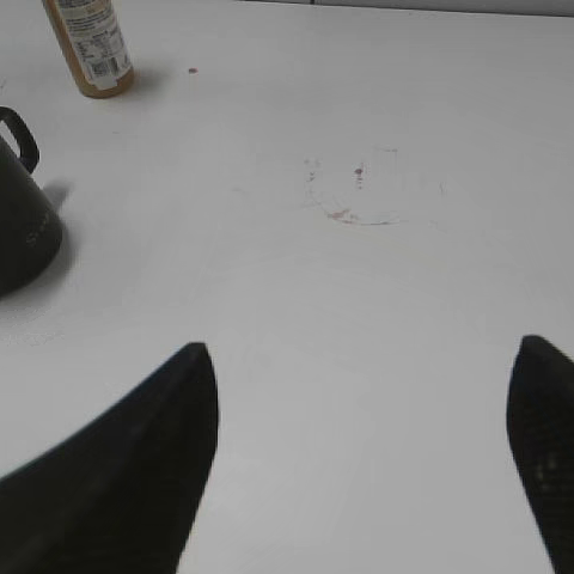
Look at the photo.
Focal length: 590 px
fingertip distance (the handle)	424 millimetres.
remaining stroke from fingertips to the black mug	255 millimetres.
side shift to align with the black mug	Left: 210 millimetres.
